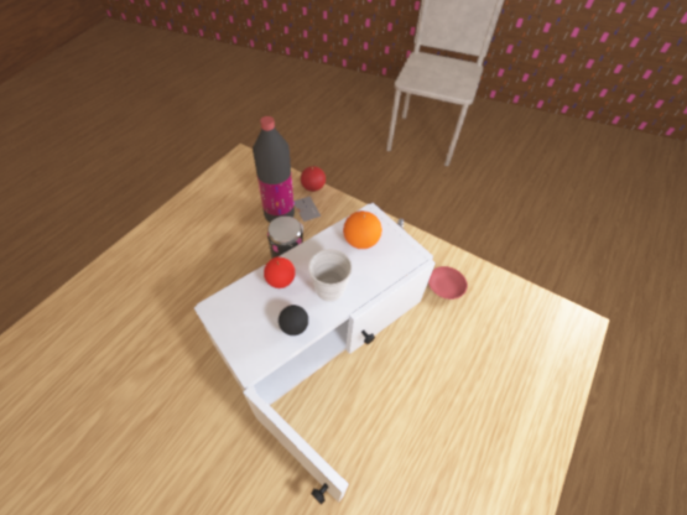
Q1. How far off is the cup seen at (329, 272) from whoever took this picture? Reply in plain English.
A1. I'd say 0.806 meters.

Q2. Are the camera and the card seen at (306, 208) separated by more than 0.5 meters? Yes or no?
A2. Yes

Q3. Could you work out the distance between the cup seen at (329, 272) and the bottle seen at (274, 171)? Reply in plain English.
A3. approx 0.313 meters

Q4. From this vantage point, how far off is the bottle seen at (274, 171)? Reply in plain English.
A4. Close to 0.954 meters.

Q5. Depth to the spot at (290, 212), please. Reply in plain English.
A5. I'd estimate 1.099 meters.

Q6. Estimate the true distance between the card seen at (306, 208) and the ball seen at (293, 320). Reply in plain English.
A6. Around 0.516 meters.

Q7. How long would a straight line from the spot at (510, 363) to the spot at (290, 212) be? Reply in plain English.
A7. About 0.655 meters apart.

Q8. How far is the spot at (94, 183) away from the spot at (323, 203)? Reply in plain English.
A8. 1.884 meters or so.

